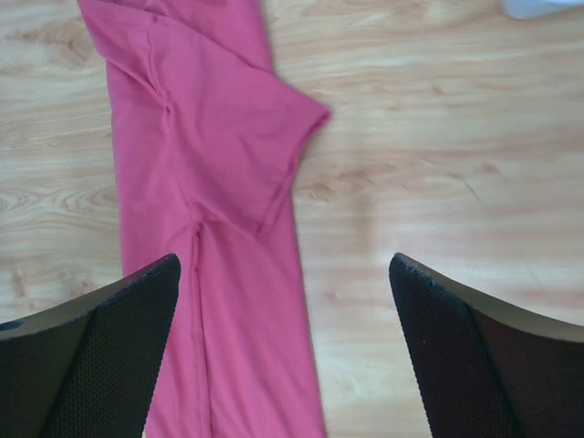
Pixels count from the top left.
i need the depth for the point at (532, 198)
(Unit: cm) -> Approximately 30.0 cm
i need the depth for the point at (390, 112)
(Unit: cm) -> Approximately 32.2 cm
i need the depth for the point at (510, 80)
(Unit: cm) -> Approximately 30.1 cm
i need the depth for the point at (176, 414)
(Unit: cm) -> Approximately 37.4 cm
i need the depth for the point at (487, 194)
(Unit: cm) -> Approximately 30.7 cm
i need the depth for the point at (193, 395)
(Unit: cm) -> Approximately 37.0 cm
